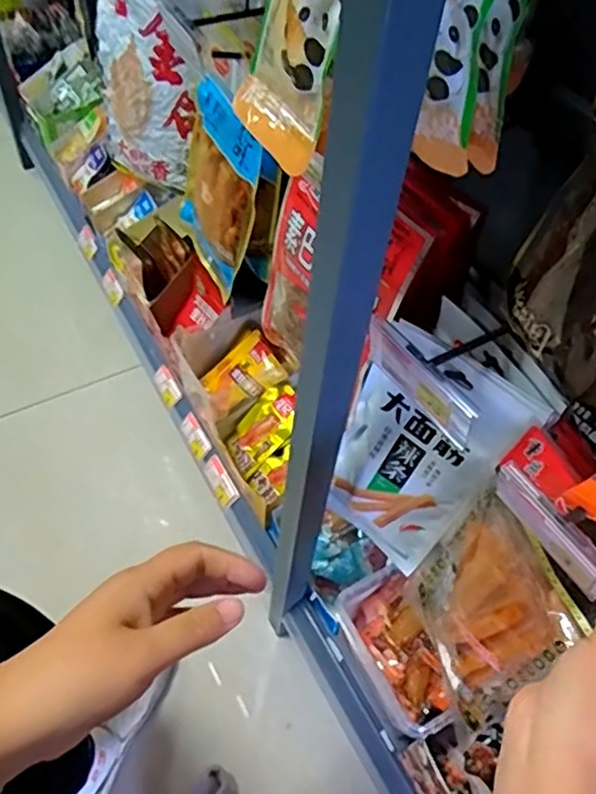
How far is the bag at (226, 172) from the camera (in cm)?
68.5
